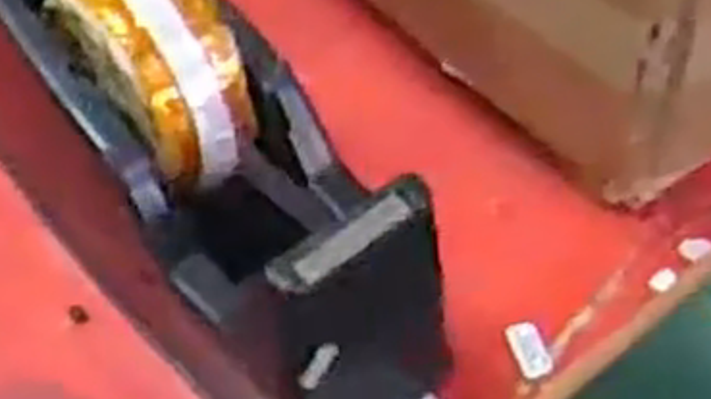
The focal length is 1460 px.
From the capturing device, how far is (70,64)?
45.0 cm

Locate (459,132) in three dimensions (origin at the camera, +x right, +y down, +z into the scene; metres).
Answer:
(0.040, -0.026, 0.564)

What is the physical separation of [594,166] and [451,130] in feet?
0.24

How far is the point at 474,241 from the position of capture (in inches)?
22.88

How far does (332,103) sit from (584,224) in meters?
0.13

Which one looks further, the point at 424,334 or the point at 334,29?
the point at 334,29

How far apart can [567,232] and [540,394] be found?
79 mm

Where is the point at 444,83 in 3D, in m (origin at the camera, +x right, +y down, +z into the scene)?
(0.034, -0.044, 0.558)

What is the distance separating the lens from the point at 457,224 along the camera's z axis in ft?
1.92

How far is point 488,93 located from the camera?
0.54m

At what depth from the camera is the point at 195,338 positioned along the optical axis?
46.3 cm

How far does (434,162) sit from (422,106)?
0.077ft

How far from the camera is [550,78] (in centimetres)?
50.2

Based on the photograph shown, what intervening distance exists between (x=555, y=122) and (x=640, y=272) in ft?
0.19

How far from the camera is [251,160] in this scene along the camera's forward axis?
0.45 metres

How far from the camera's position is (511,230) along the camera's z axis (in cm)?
56.3

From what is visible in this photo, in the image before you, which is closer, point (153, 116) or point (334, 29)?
point (153, 116)

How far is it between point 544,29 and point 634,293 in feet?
0.31

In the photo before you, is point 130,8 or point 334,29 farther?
point 334,29

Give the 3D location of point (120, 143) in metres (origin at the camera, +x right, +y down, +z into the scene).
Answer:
(-0.072, -0.017, 0.444)

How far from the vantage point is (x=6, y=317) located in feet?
1.65
